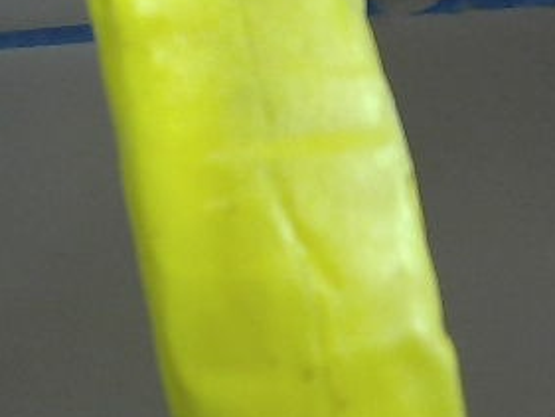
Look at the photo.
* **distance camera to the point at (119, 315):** 17 inches
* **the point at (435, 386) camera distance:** 6 inches
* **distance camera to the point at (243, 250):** 6 inches
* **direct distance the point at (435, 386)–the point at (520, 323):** 8 inches
